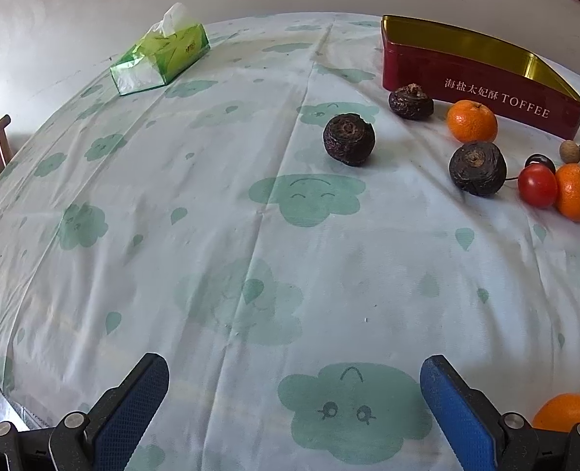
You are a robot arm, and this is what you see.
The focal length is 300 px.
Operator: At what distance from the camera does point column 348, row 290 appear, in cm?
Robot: 14.1 cm.
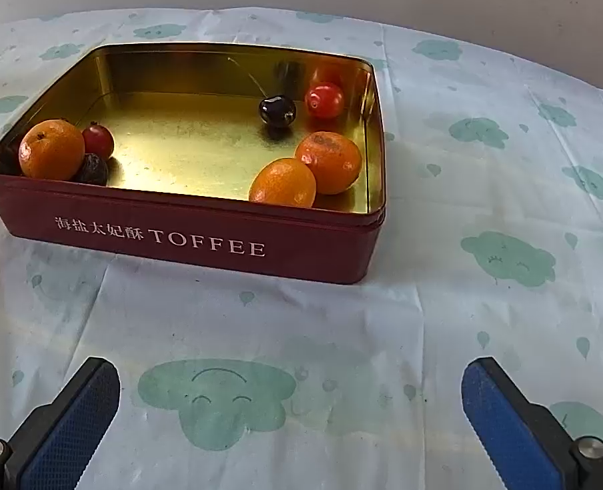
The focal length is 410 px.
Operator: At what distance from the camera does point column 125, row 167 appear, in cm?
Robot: 26.7 cm.
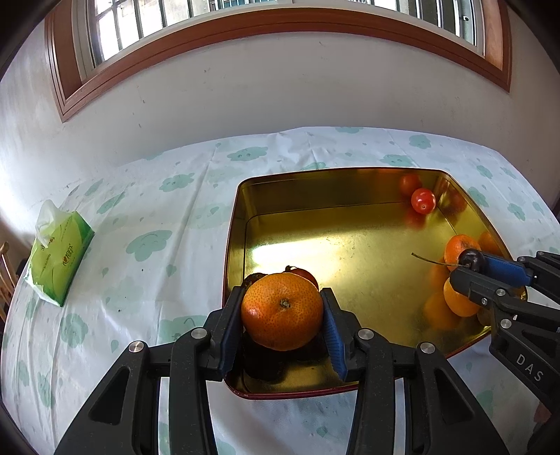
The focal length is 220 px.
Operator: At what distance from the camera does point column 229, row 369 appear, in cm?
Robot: 7.2 cm.
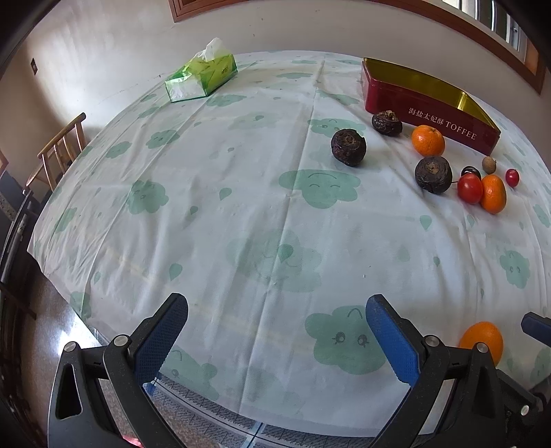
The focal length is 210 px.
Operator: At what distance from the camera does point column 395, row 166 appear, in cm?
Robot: 18.2 cm.
